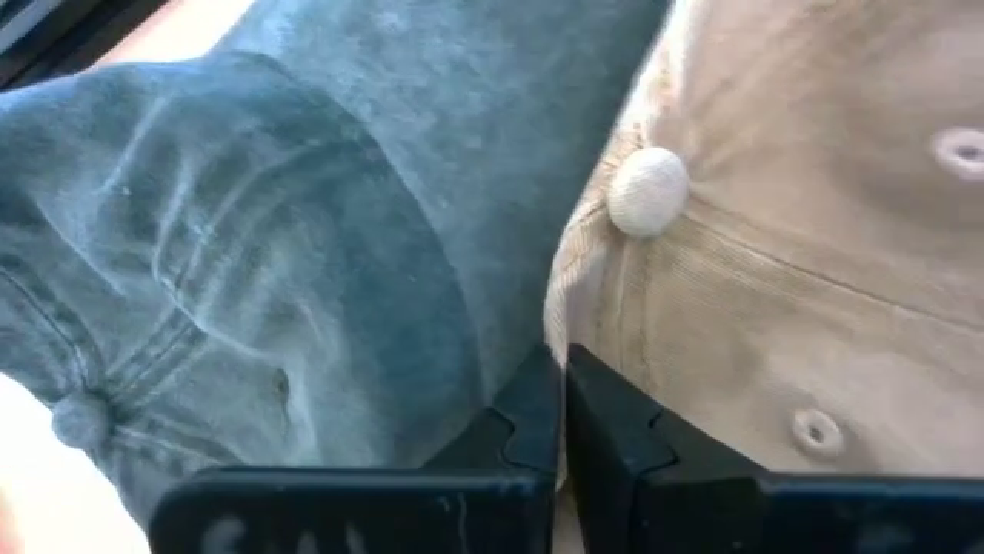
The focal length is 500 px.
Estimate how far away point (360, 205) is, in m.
0.097
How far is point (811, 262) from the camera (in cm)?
9.7
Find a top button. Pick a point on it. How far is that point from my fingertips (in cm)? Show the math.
Where the fingertips would meet: at (542, 369), depth ≈ 11.0 cm
Top button: at (651, 183), depth ≈ 9.0 cm
Ahead = object depth − fingertip depth = 9.0 − 11.0 = -2.0 cm
Right of the fingertips ≈ 1.8 cm
Down from the fingertips ≈ -3.7 cm
Distance = √(ahead² + right² + down²) = √((-2.0)² + 1.8² + (-3.7)²) = 4.6 cm
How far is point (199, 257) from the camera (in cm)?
10.0
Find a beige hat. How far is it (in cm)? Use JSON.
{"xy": [787, 316], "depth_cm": 10.0}
